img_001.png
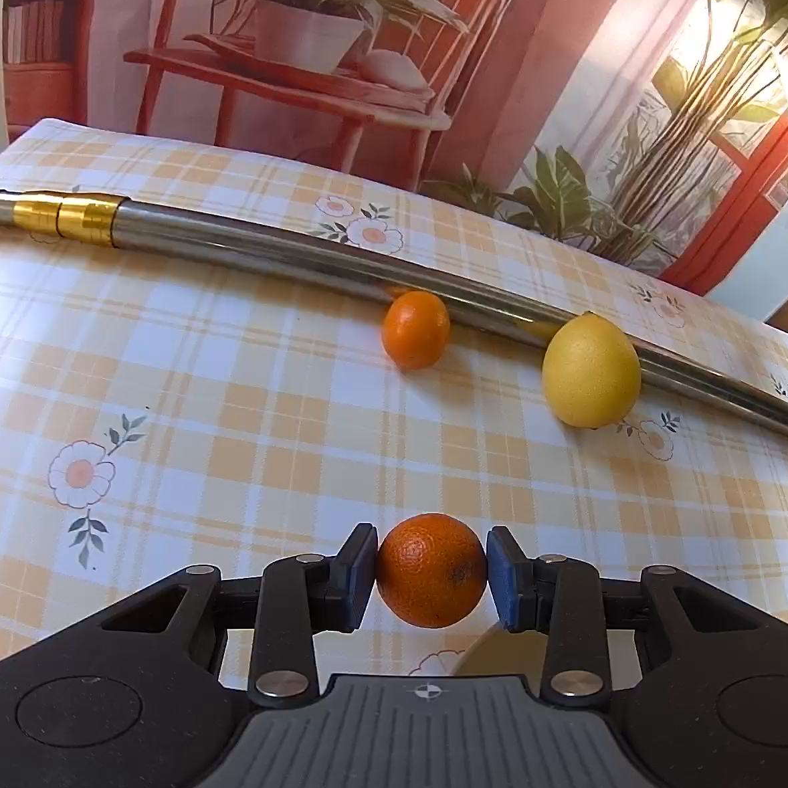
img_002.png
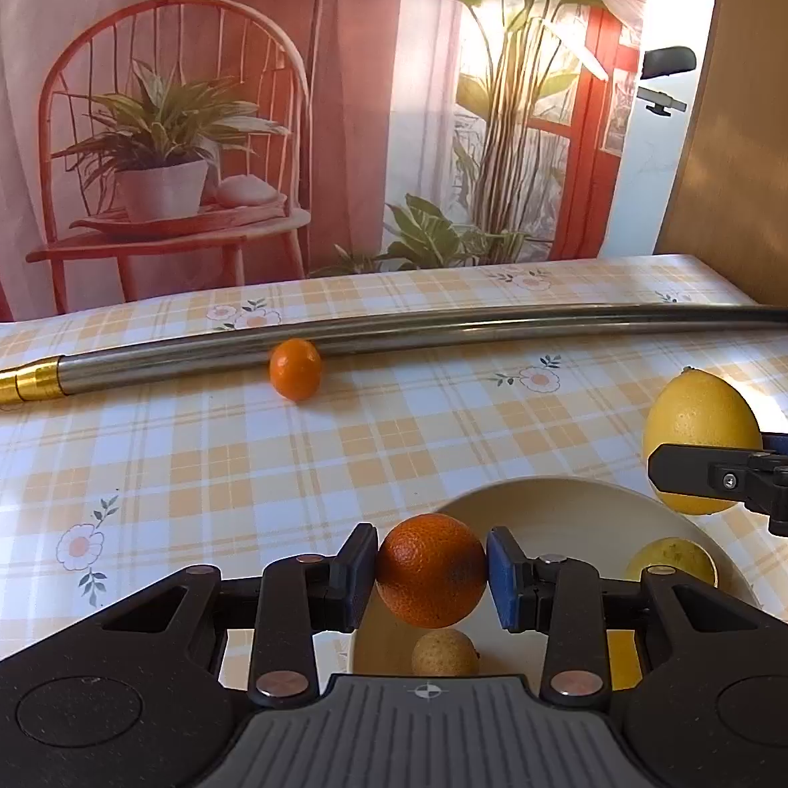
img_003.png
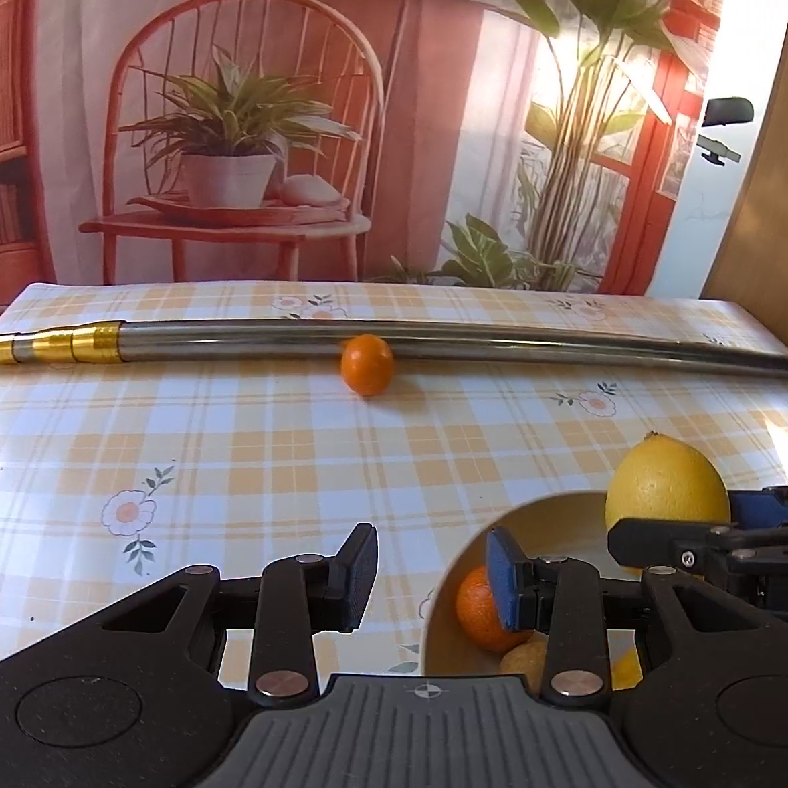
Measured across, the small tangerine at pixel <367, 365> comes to 0.035 m.
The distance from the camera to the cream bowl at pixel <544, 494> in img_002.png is 0.250 m.
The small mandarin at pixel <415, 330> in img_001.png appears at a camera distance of 0.242 m.
